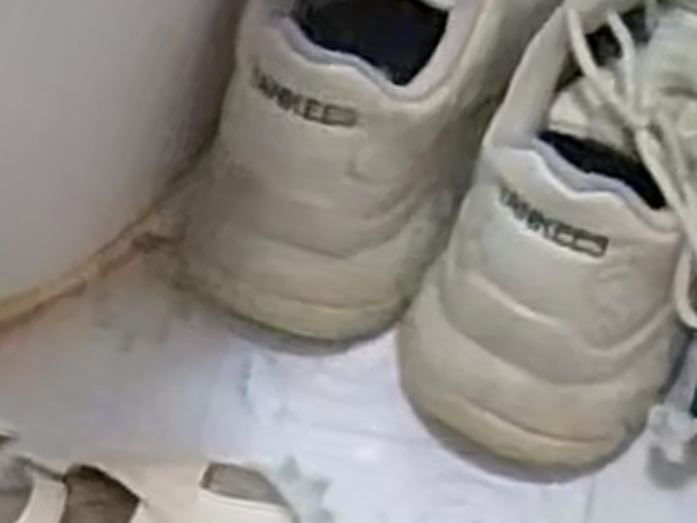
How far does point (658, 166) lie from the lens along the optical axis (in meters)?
0.587

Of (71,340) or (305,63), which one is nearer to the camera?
(305,63)

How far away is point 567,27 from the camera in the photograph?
2.004 feet

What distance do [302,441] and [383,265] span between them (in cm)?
7.5

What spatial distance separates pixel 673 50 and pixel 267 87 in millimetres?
172

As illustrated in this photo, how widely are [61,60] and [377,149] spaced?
0.189 meters

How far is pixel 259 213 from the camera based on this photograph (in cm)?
62.8

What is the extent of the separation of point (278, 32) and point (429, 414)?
0.155 m

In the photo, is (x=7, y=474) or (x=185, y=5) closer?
(x=7, y=474)

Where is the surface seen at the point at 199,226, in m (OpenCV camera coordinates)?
(-0.058, -0.014, 0.650)

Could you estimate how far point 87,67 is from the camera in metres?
0.728

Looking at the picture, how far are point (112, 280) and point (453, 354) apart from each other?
5.84 inches

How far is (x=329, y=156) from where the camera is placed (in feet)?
1.967

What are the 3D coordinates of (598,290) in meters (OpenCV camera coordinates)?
(0.088, 0.010, 0.578)

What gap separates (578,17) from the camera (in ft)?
2.022

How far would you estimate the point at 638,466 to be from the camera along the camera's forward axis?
629 mm

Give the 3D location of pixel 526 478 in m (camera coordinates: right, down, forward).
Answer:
(0.068, 0.082, 0.628)

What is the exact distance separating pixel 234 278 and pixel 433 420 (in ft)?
0.311

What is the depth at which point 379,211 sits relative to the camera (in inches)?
24.74

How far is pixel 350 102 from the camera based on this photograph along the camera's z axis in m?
0.592
